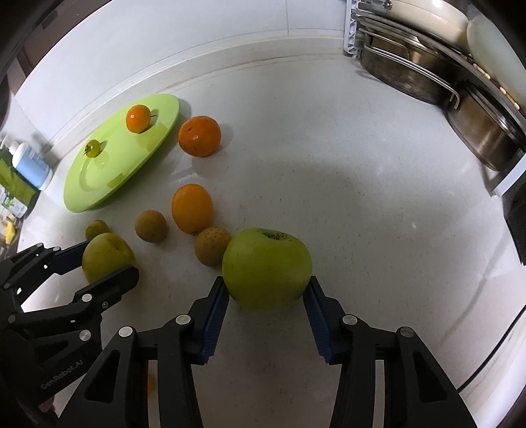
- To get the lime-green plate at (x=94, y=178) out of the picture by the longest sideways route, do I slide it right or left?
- Right.
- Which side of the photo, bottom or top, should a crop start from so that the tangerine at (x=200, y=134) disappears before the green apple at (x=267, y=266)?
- Top.
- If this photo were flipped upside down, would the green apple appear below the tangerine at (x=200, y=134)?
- No.
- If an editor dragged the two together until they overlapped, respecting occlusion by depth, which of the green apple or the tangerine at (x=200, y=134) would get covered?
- The tangerine.
